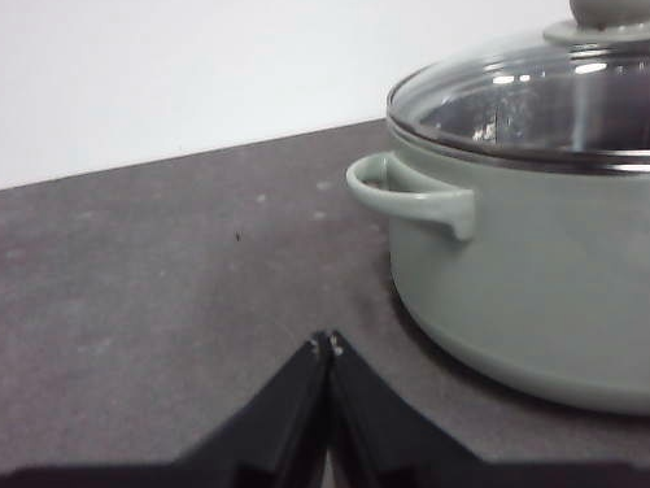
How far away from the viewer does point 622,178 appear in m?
0.218

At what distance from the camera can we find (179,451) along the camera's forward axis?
31.2cm

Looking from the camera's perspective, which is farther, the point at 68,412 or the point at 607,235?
the point at 68,412

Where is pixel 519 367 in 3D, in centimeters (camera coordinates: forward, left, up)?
(28.0, -9.2, -5.9)

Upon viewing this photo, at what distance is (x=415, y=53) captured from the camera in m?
0.787

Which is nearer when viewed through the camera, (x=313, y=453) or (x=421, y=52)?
(x=313, y=453)

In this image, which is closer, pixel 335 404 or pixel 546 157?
pixel 335 404

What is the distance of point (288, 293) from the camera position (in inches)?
17.04

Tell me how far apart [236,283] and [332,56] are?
1.393ft

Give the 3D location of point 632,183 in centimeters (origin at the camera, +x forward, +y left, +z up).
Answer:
(21.7, -11.3, 2.2)

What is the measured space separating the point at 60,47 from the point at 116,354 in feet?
1.553

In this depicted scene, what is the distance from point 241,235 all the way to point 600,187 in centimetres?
35.9

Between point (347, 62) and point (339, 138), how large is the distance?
0.114 m

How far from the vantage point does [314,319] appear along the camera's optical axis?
1.310 ft

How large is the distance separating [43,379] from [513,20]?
708 millimetres

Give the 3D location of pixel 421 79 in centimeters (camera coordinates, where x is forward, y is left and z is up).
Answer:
(36.8, -6.0, 10.3)

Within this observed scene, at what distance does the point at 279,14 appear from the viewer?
0.732 meters

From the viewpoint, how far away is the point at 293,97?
2.582 feet

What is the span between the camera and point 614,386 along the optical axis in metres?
0.257

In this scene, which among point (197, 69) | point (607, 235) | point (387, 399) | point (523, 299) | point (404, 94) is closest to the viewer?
point (387, 399)

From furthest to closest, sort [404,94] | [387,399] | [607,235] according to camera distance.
[404,94] > [607,235] > [387,399]

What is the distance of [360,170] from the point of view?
0.978ft

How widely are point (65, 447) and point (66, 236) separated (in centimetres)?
31.1
